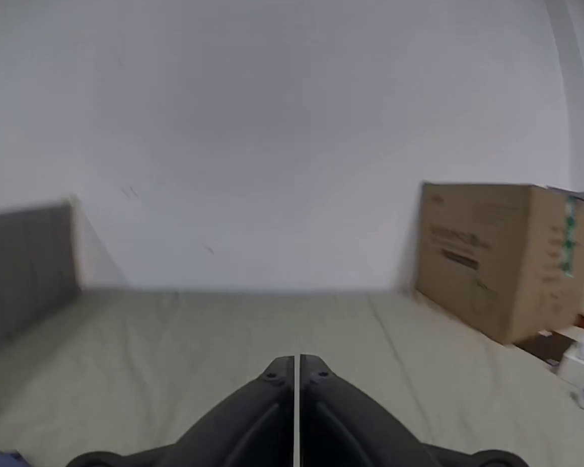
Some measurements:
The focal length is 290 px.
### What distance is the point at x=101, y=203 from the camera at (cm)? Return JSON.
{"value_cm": 101.9}

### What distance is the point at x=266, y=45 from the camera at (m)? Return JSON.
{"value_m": 1.033}

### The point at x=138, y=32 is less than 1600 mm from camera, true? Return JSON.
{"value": true}

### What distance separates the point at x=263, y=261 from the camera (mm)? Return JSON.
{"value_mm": 1156}

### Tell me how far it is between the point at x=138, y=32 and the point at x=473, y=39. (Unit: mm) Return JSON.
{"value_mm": 1730}

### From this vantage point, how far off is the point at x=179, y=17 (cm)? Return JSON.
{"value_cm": 95.1}

